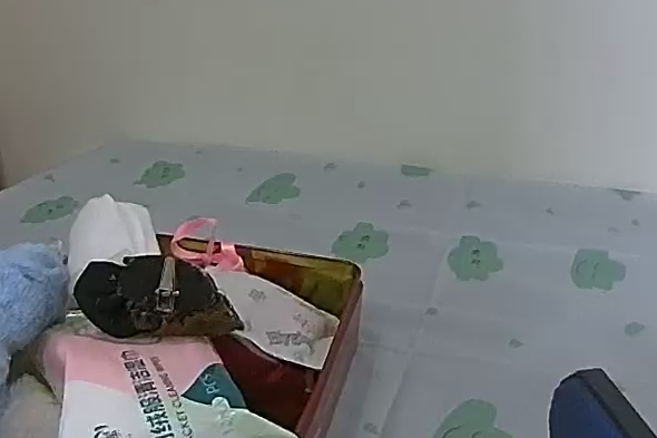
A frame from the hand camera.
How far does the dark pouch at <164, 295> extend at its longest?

~6.5 cm.

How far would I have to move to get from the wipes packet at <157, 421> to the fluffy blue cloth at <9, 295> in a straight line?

~9.4 cm.

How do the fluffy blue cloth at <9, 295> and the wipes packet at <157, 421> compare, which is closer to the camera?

The wipes packet.

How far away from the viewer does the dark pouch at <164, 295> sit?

~28.4 cm.

